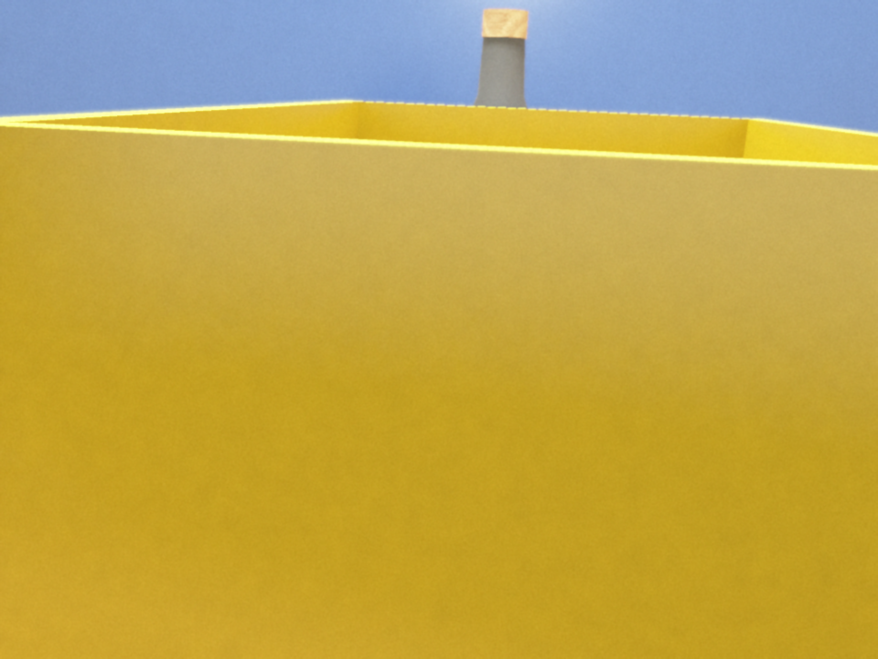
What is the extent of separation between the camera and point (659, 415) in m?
0.166

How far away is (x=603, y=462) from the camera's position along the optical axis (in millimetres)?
170

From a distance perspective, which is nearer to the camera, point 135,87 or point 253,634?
point 253,634

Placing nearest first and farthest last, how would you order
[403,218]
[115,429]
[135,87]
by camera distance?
[403,218] < [115,429] < [135,87]

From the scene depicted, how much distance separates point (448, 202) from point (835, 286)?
75 mm

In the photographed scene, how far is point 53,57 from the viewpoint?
3.859m

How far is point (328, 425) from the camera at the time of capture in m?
0.175

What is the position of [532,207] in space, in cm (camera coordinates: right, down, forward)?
(1.8, -2.3, 15.8)

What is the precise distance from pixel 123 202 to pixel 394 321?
0.060 meters

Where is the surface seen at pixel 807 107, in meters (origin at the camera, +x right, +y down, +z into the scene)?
(1.636, -0.985, 3.647)

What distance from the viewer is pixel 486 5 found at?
3.638 m

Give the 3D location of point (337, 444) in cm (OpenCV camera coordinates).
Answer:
(-2.2, 2.5, 17.6)

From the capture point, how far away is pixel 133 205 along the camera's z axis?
16.7cm

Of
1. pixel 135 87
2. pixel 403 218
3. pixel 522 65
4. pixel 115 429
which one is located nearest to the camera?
pixel 403 218

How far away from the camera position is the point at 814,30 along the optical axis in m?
3.557

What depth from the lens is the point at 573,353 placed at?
165 millimetres

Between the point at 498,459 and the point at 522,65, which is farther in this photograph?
the point at 522,65

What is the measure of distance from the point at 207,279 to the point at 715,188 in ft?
0.335

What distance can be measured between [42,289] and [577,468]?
119 millimetres

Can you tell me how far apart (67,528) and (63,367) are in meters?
0.040

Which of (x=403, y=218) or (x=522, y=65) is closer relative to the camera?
(x=403, y=218)

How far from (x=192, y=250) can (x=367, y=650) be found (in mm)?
99

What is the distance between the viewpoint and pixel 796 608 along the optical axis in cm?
17.5
